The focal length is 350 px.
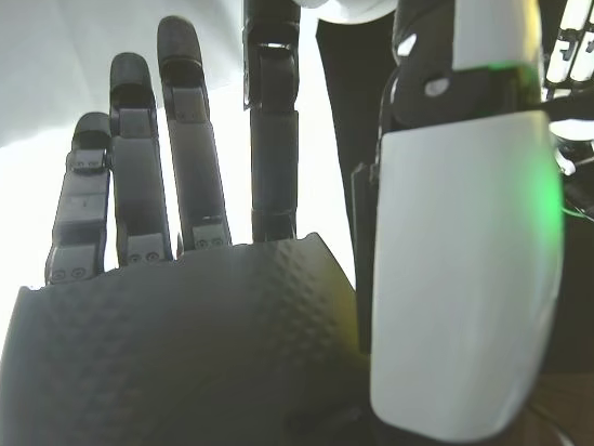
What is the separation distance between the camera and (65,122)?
0.293 meters

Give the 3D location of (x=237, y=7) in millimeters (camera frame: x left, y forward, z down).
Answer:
(70, 402, -254)

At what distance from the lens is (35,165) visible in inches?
10.99

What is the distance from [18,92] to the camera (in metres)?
0.263

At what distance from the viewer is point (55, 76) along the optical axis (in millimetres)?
283

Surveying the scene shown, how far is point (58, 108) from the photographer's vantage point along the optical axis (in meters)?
0.289

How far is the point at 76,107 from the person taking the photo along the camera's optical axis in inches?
11.78

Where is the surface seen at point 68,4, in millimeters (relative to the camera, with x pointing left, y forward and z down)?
(199, 285, -191)

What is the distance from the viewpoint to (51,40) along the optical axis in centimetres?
27.8

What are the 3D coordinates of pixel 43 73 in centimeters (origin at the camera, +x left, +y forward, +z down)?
(21.4, 27.6, -12.7)

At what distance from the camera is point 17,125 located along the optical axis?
0.265 meters

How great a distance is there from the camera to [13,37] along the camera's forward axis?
0.840 feet
